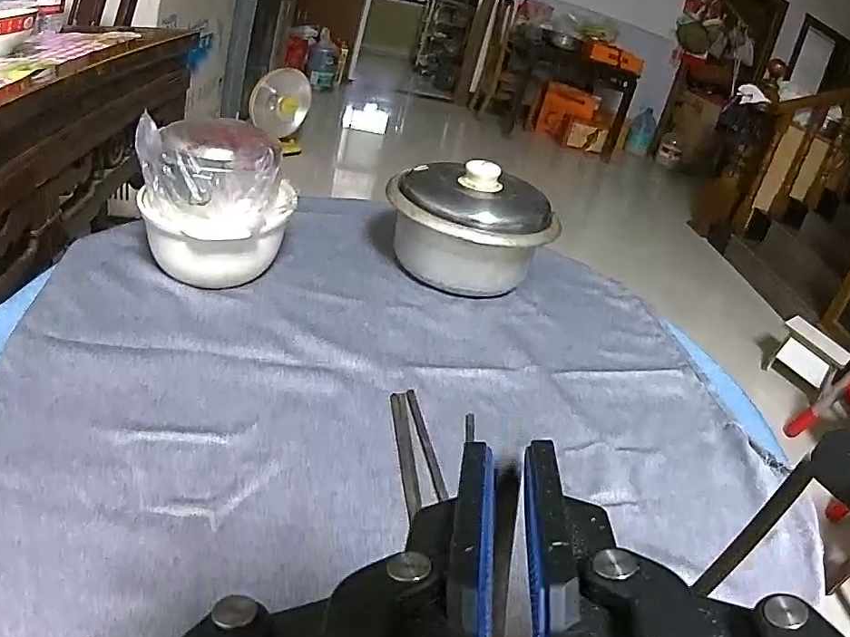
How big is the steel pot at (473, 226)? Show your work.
True size ≈ 20.1 cm
Edges: (395, 234), (559, 223)
Size in pixels = √((559 − 395)² + (234 − 223)²) = 164 px
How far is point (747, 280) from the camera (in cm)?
289.1
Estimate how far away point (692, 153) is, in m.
4.669
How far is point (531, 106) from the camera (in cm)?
437.9
